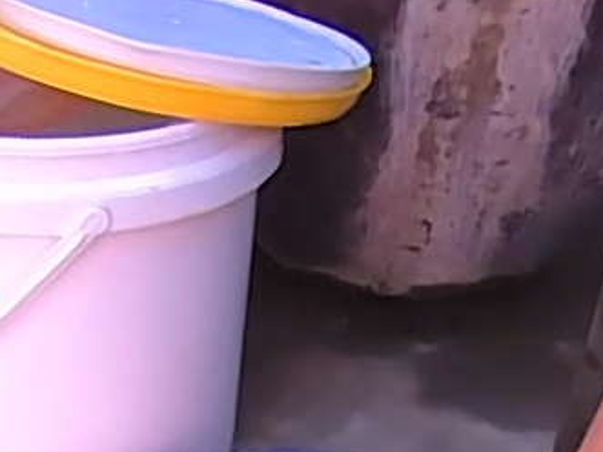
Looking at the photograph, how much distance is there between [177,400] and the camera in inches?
28.42

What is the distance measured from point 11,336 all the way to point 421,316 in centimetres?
54.5

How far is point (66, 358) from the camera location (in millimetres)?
677

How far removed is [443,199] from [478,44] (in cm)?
17.6

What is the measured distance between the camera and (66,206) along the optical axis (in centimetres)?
58.1

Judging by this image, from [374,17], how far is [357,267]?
313mm

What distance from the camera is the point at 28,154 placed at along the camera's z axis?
22.64 inches

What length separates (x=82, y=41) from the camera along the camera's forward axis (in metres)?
0.58

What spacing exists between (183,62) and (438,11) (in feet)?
0.99

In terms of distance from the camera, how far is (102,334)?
2.221 ft

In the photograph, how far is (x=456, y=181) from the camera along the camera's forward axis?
944 mm

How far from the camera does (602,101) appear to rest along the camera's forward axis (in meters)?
0.90

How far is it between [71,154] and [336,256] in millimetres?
524

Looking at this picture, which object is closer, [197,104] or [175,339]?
[197,104]

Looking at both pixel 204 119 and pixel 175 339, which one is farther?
pixel 175 339

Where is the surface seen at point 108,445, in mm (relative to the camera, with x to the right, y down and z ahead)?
(-132, 150, 715)

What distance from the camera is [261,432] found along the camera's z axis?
90.6 cm

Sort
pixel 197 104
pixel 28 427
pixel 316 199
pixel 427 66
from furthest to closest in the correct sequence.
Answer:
pixel 316 199 → pixel 427 66 → pixel 28 427 → pixel 197 104

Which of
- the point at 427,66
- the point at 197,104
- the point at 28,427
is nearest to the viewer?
the point at 197,104

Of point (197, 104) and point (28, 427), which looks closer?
point (197, 104)

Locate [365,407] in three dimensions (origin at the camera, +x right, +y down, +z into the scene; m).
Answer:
(0.055, 0.158, 0.939)

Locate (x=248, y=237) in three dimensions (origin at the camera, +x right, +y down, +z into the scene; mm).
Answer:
(-35, 8, 697)

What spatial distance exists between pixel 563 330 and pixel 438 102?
0.35 m
